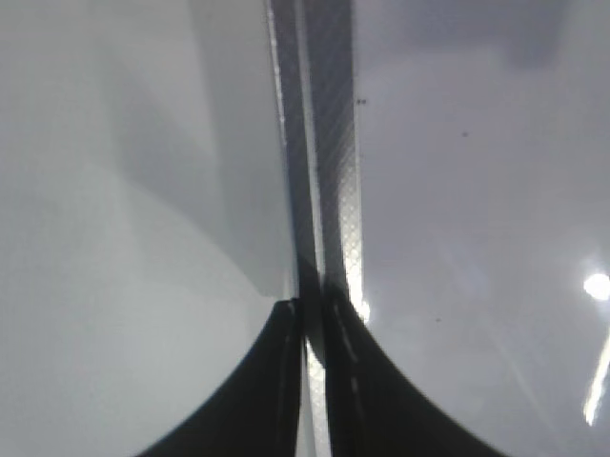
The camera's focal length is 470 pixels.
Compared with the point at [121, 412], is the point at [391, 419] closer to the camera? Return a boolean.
True
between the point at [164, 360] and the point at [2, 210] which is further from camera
The point at [164, 360].
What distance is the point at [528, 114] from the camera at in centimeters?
14.8 centimetres.
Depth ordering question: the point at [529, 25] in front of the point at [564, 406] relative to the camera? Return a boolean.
True
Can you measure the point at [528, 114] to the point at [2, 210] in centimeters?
16.2 centimetres.
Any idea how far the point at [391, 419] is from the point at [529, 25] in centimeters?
11.8 centimetres.
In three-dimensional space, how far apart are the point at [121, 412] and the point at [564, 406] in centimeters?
18.4 centimetres.
